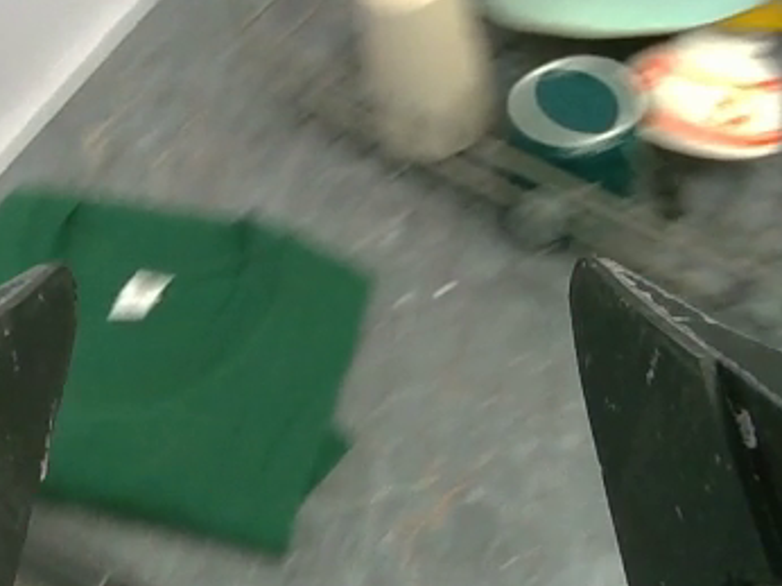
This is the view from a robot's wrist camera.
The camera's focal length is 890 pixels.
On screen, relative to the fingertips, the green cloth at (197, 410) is lower.
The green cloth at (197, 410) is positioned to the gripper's left.
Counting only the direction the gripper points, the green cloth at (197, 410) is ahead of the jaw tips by 13.8 centimetres.
